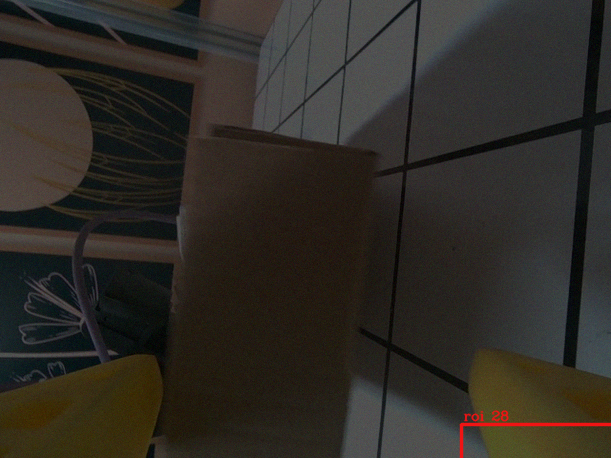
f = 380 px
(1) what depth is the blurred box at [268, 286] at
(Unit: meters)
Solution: 0.101 m.
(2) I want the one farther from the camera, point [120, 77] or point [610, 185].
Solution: Point [120, 77].
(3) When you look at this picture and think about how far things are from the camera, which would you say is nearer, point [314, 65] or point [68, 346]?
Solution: Point [314, 65].
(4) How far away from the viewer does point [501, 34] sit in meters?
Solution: 0.155 m.
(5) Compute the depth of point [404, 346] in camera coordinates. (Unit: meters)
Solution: 0.197 m.
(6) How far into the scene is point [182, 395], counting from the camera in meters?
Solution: 0.101 m.
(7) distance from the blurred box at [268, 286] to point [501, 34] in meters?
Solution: 0.143 m.
